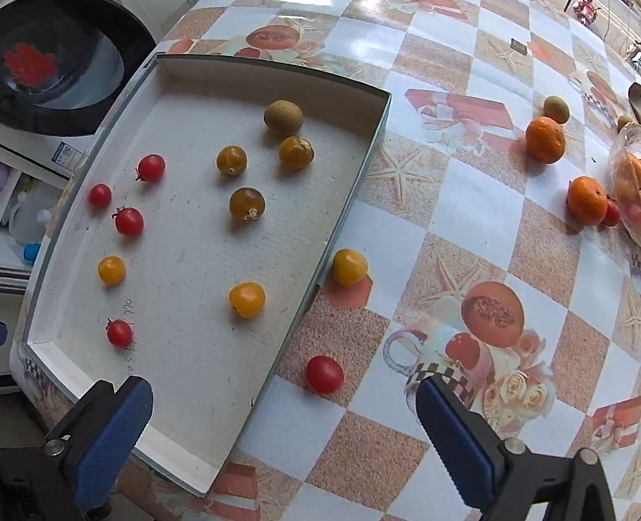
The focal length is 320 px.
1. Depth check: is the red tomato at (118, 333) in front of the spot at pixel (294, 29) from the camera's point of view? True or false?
True
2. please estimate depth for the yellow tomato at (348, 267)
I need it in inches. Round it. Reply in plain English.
Relative to the camera, the yellow tomato at (348, 267) sits at a depth of 7 in.
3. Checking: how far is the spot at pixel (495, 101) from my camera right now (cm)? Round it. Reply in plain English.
The camera is separated from the spot at pixel (495, 101) by 22 cm.
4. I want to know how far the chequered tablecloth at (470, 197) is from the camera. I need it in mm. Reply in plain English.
The distance from the camera to the chequered tablecloth at (470, 197) is 205 mm.
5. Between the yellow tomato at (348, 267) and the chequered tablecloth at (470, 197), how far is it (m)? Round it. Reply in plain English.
From the chequered tablecloth at (470, 197) to the yellow tomato at (348, 267) it is 0.11 m.
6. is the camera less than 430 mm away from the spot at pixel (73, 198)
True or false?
True
